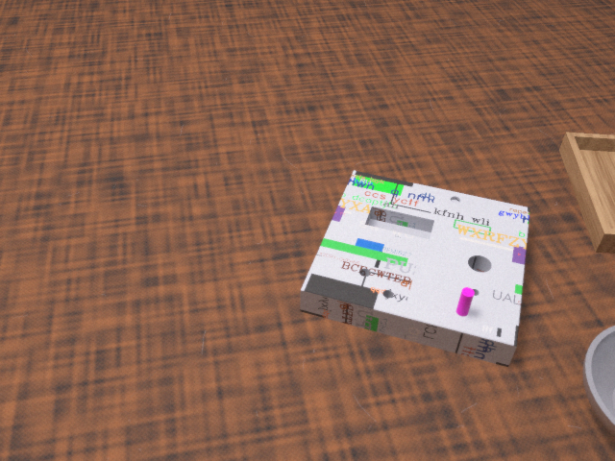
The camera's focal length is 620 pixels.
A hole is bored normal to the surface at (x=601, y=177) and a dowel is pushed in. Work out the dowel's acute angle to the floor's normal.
Approximately 0°

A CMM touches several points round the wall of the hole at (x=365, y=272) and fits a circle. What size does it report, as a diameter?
Approximately 0.7 centimetres

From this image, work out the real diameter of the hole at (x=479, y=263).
Approximately 1.5 centimetres

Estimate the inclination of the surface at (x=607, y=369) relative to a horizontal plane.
Approximately 33°

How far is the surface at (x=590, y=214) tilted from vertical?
Approximately 0°

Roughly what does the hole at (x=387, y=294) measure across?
Approximately 0.6 centimetres

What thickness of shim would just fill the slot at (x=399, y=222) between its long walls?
Approximately 2.0 centimetres

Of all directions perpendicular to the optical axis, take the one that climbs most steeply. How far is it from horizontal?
Approximately 46°

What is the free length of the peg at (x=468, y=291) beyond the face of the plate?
Approximately 1.8 centimetres

